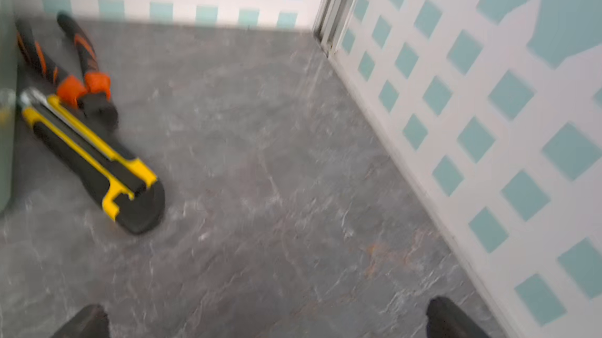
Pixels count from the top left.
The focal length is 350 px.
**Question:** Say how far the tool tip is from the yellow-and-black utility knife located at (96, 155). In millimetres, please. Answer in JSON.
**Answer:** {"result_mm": 204}

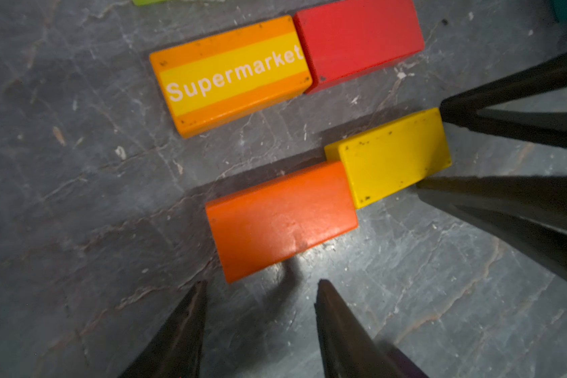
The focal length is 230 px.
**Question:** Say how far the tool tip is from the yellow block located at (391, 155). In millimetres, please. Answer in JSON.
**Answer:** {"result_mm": 84}

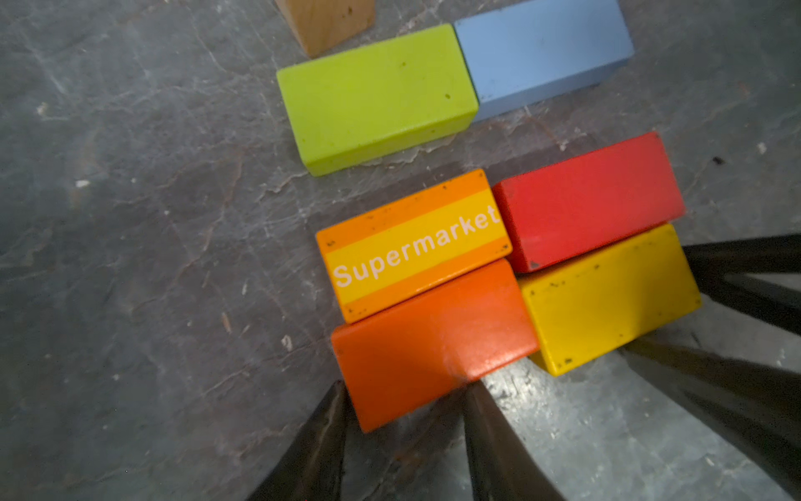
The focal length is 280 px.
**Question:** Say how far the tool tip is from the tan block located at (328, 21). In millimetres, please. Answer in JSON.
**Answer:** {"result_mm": 123}

